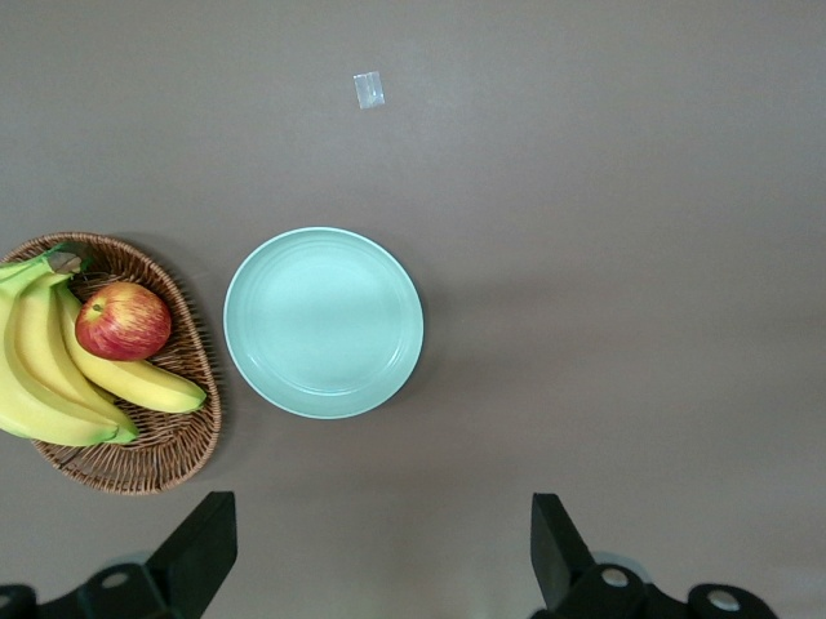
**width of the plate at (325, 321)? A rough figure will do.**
About 20 cm

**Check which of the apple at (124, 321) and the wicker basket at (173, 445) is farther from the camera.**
The wicker basket

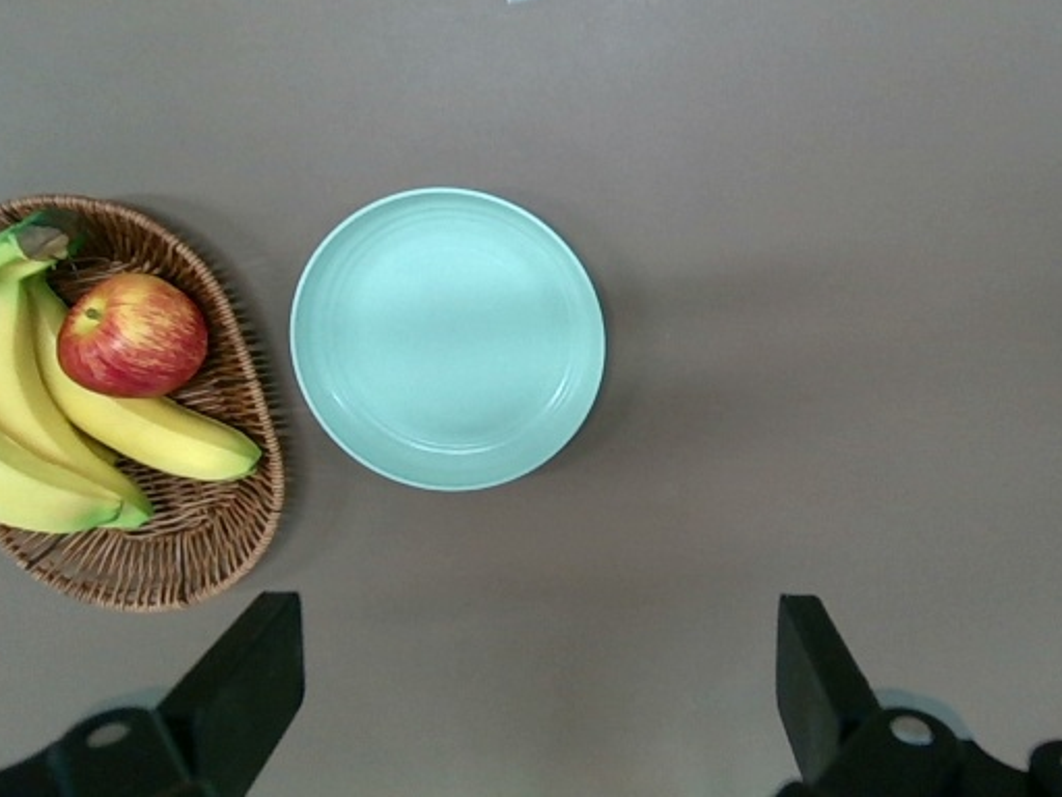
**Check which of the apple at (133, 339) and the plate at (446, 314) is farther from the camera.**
The plate

